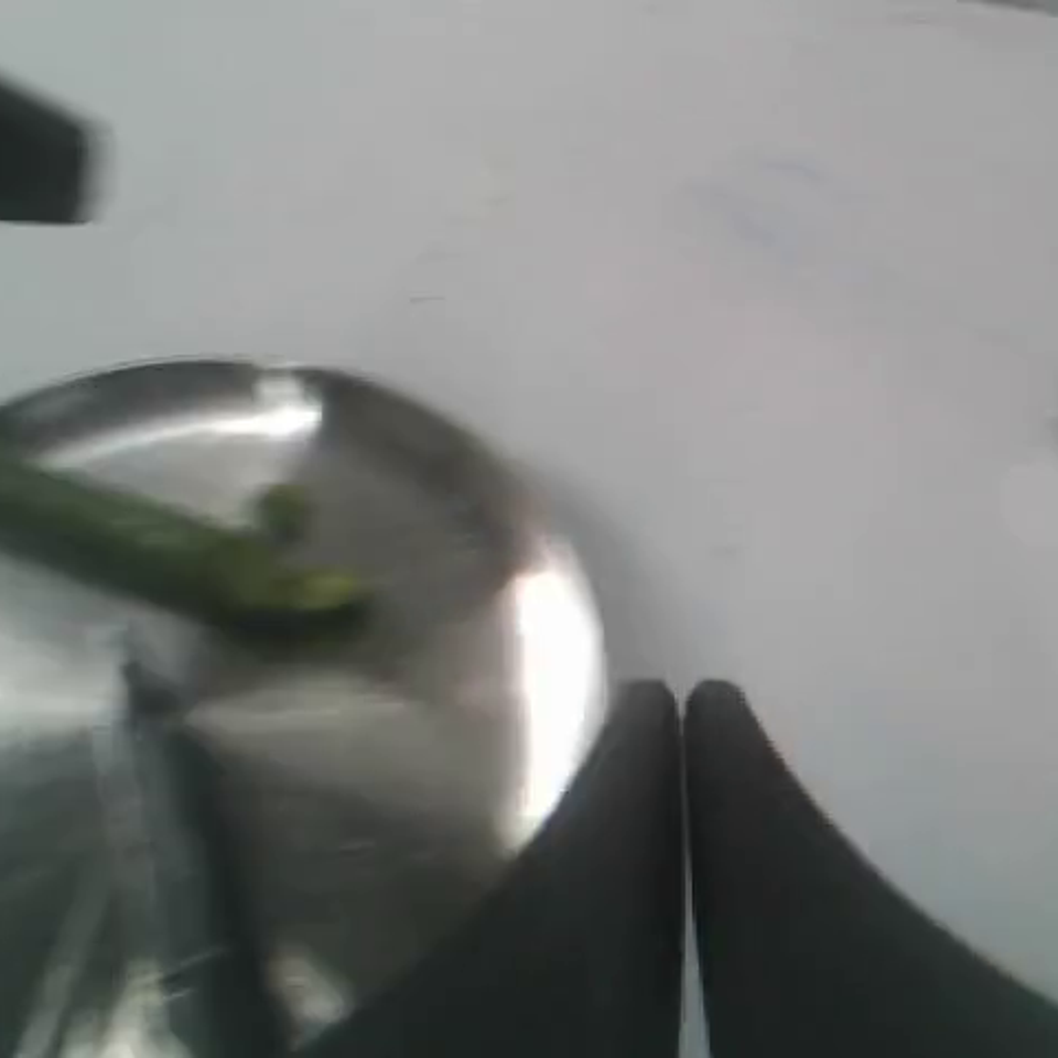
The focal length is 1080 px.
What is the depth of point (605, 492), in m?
0.377
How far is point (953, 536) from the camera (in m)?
0.363
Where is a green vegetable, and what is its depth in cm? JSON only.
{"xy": [135, 545], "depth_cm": 33.9}
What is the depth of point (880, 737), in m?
0.320
